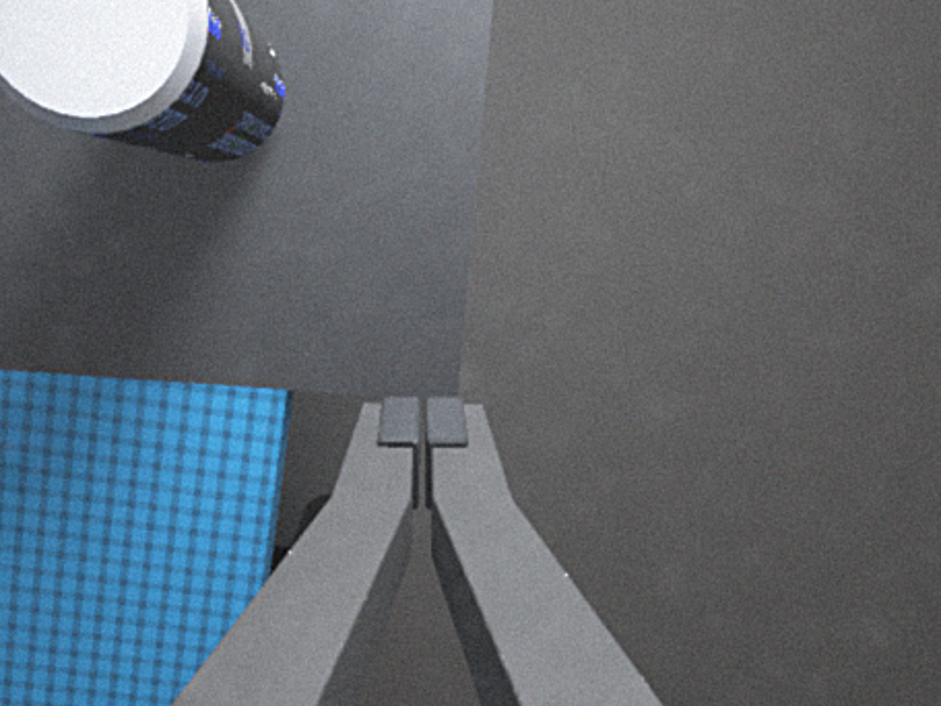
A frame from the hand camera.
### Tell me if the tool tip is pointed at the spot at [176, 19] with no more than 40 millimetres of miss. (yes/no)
no

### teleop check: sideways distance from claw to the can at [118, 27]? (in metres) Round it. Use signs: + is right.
-0.08

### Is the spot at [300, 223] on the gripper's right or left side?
left

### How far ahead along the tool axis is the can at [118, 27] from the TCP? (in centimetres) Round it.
9

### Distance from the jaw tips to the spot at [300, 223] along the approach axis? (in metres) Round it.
0.20

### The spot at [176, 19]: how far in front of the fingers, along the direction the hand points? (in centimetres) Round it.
9

